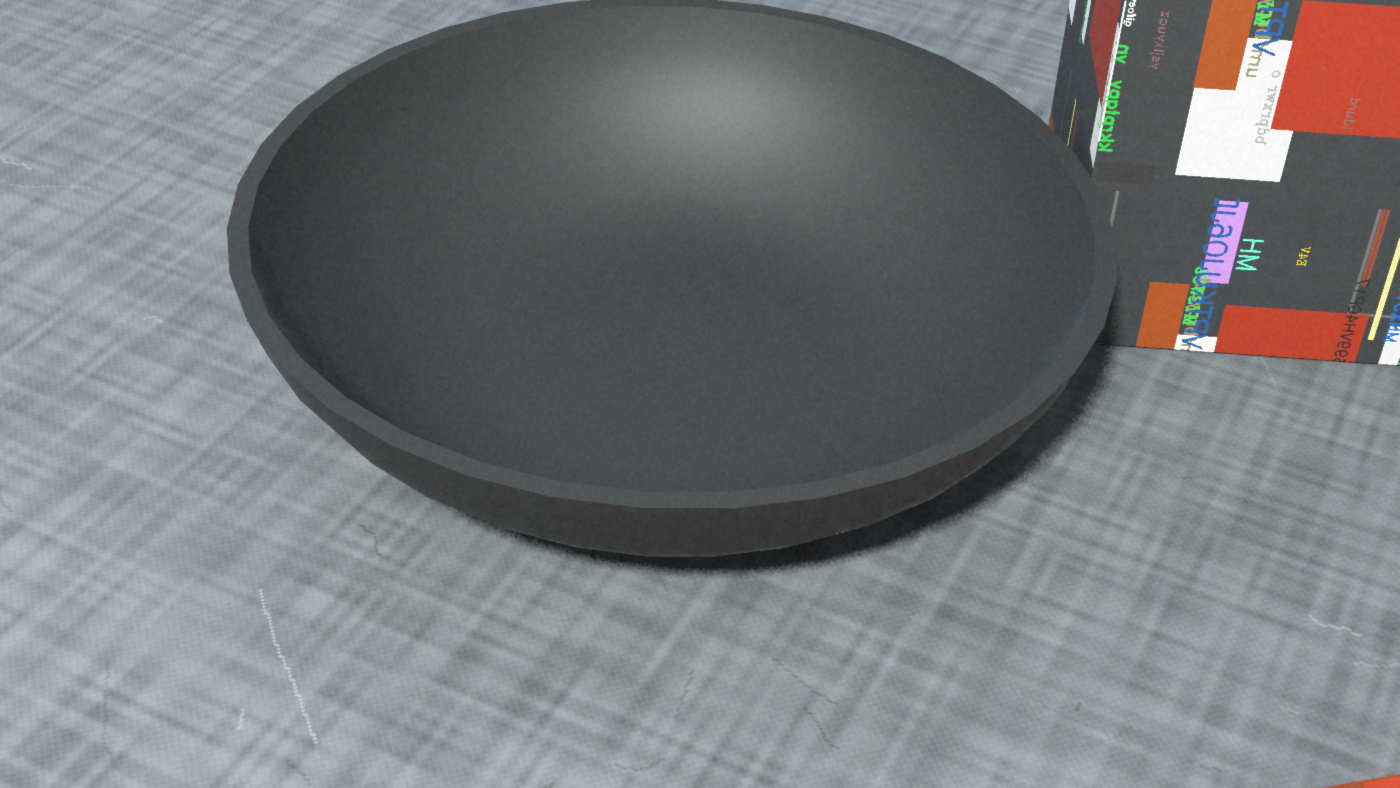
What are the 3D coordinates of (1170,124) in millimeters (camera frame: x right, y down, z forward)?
(70, -40, 300)

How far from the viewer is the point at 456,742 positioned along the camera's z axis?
0.847ft

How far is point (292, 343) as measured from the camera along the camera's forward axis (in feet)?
0.925

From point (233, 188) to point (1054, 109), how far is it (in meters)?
0.145

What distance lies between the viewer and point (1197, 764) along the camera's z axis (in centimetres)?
26.0

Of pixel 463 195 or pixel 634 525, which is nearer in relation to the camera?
pixel 634 525

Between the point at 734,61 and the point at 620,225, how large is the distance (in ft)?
0.114

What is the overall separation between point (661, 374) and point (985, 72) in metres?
0.119

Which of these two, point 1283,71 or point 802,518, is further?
point 1283,71

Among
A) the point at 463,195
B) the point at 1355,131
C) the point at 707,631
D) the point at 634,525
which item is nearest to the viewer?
the point at 634,525

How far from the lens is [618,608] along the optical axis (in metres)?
0.278

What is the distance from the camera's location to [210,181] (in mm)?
355

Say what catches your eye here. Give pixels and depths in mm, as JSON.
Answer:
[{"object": "bowl", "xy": [671, 271], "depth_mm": 332}]

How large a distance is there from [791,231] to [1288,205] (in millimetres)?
81

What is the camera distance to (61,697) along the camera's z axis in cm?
26.2

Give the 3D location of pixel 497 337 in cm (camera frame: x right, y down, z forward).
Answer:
(-3.2, -0.9, 31.7)

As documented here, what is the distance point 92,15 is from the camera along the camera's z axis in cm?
39.8

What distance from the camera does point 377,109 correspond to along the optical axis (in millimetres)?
324
